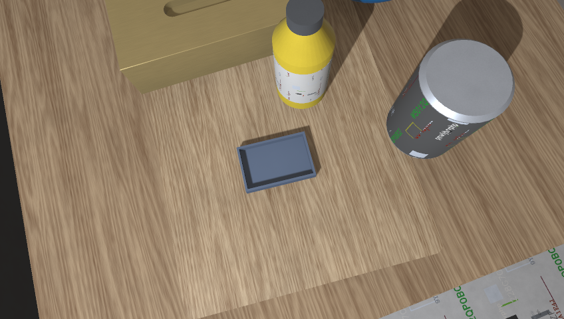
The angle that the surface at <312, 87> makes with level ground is 90°.
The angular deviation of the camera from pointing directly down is 16°.
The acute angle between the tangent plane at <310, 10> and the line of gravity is 90°.
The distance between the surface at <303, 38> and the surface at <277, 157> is 13.1 centimeters.
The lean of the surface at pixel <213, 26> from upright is 90°.
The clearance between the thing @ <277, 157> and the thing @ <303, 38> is 3.0 centimeters.
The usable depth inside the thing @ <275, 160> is 0.8 centimeters.
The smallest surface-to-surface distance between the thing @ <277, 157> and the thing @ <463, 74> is 8.6 centimeters.
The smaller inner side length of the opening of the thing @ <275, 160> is 4.4 centimeters.
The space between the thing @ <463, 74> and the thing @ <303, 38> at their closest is 7.2 centimeters.
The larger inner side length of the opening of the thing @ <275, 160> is 6.9 centimeters.
